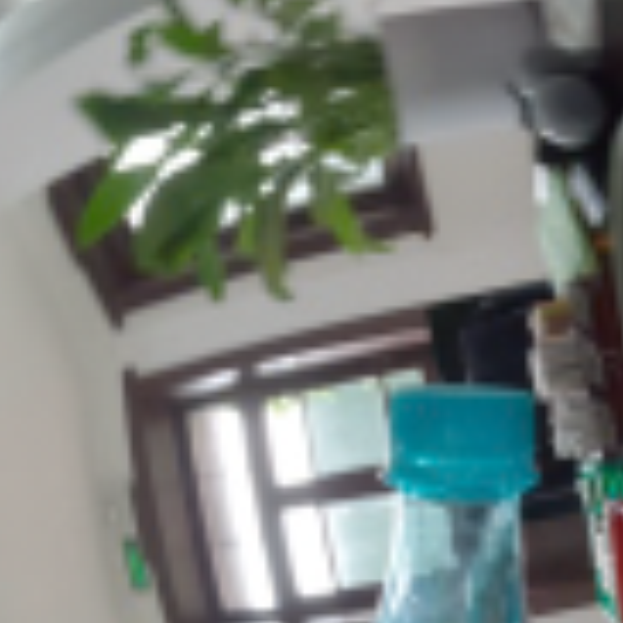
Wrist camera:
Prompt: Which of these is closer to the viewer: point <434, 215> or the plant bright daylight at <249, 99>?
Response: The plant bright daylight at <249, 99>.

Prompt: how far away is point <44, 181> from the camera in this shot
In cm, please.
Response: 176.5 cm.

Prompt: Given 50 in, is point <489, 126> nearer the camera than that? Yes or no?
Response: Yes.

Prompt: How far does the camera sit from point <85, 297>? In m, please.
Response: 3.872 m.

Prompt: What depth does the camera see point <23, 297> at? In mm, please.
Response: 3443 mm.

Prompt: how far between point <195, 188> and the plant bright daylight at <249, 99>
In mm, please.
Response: 123 mm.

